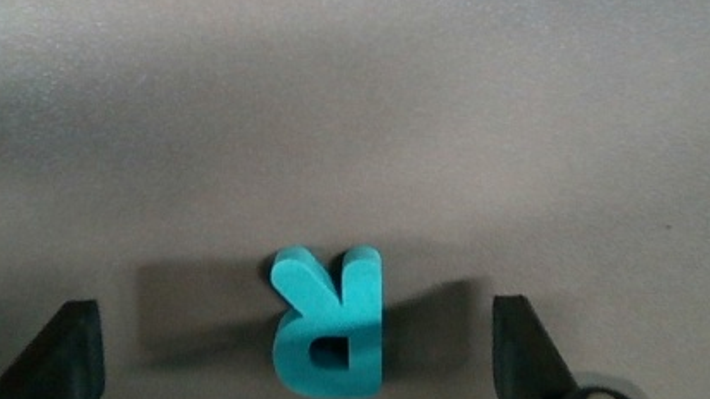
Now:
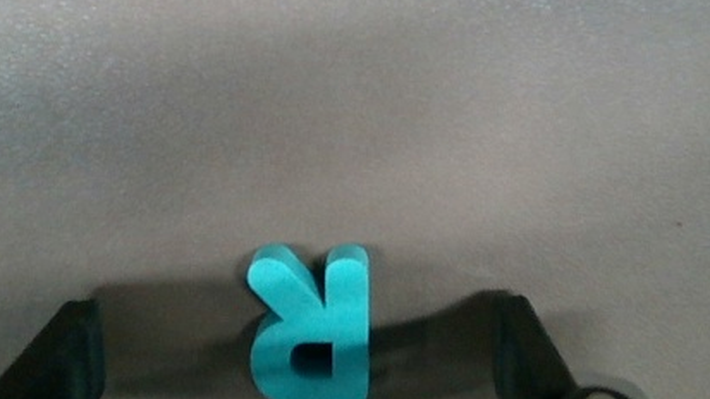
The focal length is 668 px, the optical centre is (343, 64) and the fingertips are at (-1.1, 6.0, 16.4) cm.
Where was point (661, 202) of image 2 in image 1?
[651, 206]
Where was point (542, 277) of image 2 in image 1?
[542, 276]
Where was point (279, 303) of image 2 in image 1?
[299, 301]
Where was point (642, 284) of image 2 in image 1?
[633, 282]
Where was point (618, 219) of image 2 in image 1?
[611, 222]
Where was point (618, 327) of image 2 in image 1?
[611, 323]
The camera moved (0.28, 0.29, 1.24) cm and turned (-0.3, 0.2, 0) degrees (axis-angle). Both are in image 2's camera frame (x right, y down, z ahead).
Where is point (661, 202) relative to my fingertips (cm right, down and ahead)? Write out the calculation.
In image 1: (651, 206)
Lens distortion: small
With the camera's turn undone = (651, 206) rotated by (0.3, -0.2, 0) degrees = (648, 202)
Shift in x = 648 - 661 = -13 px
Pixels from centre = 648 - 343 = 305 px
Depth = (focal length × move right - pixels from centre × move ahead) / shift = (668 × 0.28 - 305 × 1.24) / (-13) = (187.04 - 378.2) / (-13) = -191.16 / (-13) = 14.7 cm
Right of the camera = (x - centre x) × depth / focal length = (661 - 343) × 14.7 / 668 = 7.0 cm
Down from the camera = (y - centre y) × depth / focal length = (202 - 64) × 14.7 / 668 = 3.0 cm
From the fingertips = (right, down, depth) - fingertips = (7.0, 3.0, 14.7) - (-1.1, 6.0, 16.4) = (8.1, -3.0, -1.7) cm
Between the fingers? no
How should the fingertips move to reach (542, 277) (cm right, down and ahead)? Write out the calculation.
In image 1: (542, 276)
Lens distortion: small
With the camera's turn undone = (542, 276) rotated by (0.3, -0.2, 0) degrees = (539, 272)
Shift in y = 272 - 277 = -5 px, too small to triangulate
Estimated depth ≈ 14.6 cm
Right of the camera = (x - centre x) × depth / focal length = (542 - 343) × 14.6 / 668 = 4.3 cm
Down from the camera = (y - centre y) × depth / focal length = (277 - 64) × 14.6 / 668 = 4.7 cm
From the fingertips = (right, down, depth) - fingertips = (4.3, 4.7, 14.6) - (-1.1, 6.0, 16.4) = (5.4, -1.3, -1.8) cm
Between the fingers? no
